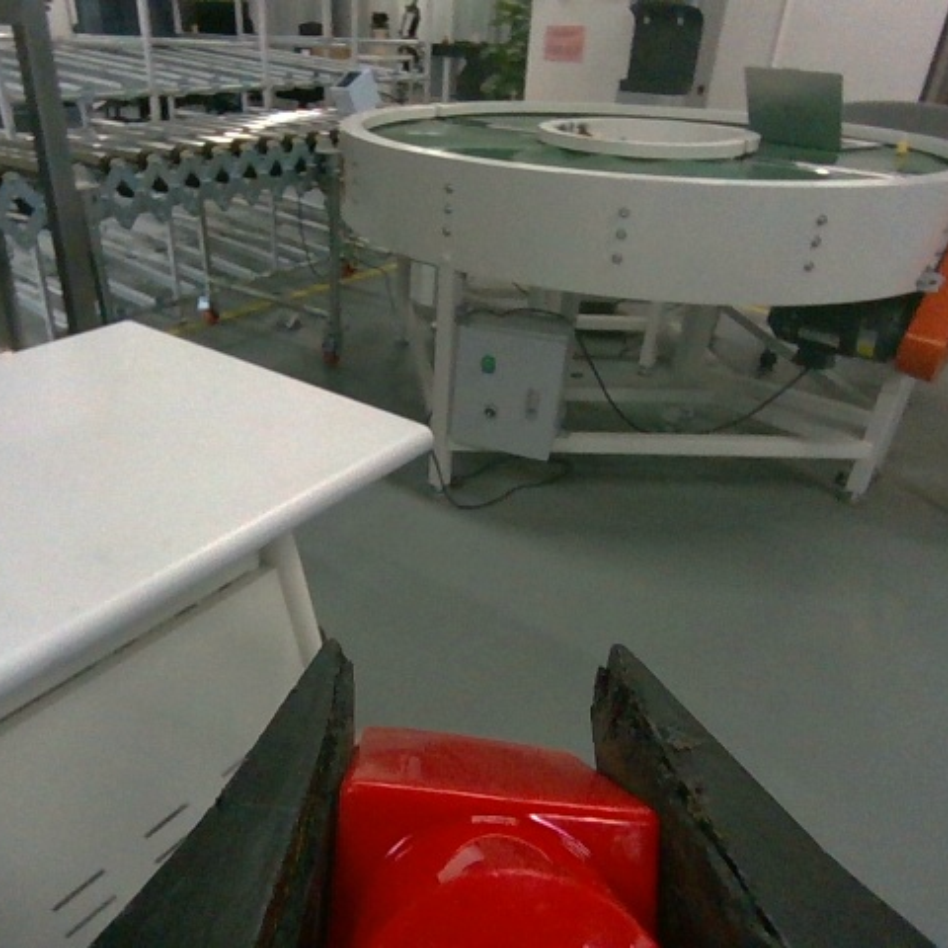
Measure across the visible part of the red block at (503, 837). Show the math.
Actual size ≈ 3.2 cm
Edge pixels: (336, 837), (658, 837)
Apparent size = 658 − 336 = 322 px
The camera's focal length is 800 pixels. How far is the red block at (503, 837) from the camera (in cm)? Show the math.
Depth = focal length × actual size / apparent size = 800 × 3.2 / 322 = 8.0 cm
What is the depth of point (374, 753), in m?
0.09
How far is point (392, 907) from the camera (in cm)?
7.1
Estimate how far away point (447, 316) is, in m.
1.86
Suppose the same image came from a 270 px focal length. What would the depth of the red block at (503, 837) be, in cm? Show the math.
Depth = focal length × actual size / apparent size = 270 × 3.2 / 322 = 2.7 cm
